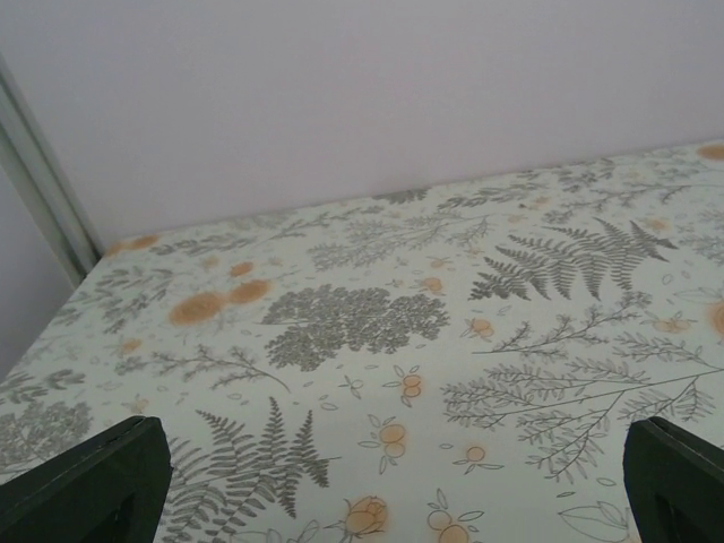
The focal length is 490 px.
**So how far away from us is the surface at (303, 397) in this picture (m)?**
Depth: 0.279 m.

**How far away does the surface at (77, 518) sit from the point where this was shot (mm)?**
I'd say 73 mm.

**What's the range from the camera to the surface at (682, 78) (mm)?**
Roughly 446 mm from the viewpoint.

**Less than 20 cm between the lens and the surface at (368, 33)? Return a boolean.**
false

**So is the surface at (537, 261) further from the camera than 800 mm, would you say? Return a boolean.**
false

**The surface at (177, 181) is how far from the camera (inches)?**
Roughly 19.1 in.

